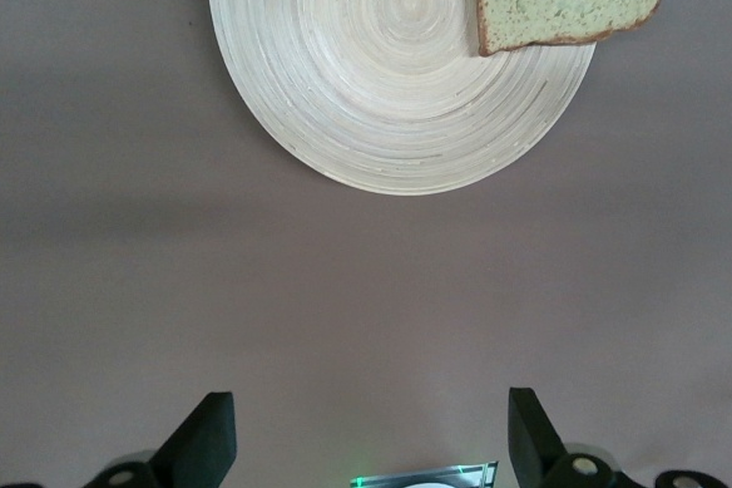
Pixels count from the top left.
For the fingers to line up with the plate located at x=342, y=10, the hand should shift four centimetres to the left.
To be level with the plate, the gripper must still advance twenty-three centimetres.
